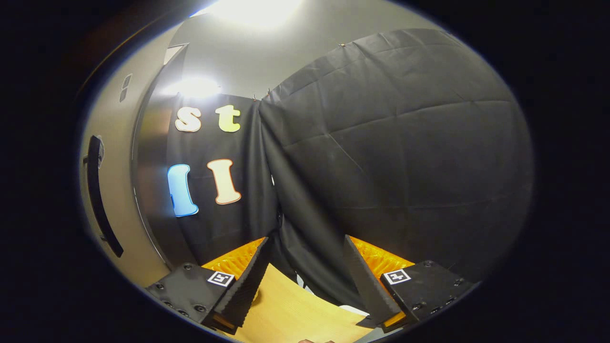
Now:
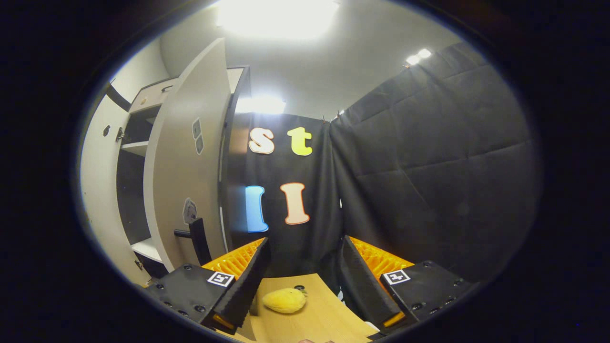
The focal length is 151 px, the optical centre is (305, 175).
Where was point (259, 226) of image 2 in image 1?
[187, 208]
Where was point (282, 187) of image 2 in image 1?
[209, 165]
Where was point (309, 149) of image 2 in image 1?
[236, 126]
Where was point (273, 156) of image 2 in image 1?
[199, 134]
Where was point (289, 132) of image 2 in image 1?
[217, 110]
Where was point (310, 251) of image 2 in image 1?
[249, 233]
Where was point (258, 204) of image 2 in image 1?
[184, 184]
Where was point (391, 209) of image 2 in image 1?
[322, 175]
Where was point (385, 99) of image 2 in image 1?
[315, 72]
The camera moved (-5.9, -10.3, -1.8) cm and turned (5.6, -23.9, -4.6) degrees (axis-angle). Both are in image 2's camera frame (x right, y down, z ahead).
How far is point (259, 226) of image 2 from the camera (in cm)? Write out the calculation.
Same point in image 1: (187, 208)
Lens distortion: too large to triangulate
Depth ≈ 77.9 cm
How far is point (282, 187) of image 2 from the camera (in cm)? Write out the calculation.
Same point in image 1: (209, 165)
Lens distortion: too large to triangulate
Depth ≈ 97.9 cm
